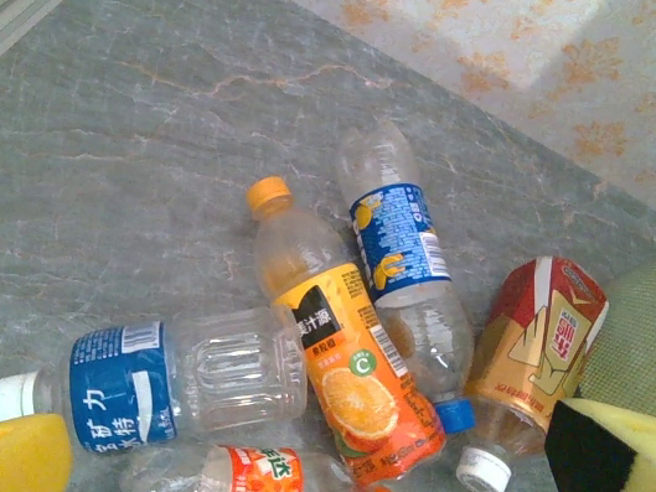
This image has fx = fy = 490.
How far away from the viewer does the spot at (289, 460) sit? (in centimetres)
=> 26.4 cm
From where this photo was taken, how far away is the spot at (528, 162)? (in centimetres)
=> 52.5 cm
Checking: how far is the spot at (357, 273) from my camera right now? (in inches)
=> 12.6 in
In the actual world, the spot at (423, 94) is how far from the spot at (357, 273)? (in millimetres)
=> 269 mm
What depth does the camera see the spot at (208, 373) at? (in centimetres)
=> 24.6 cm
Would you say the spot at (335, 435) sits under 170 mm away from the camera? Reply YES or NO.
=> NO
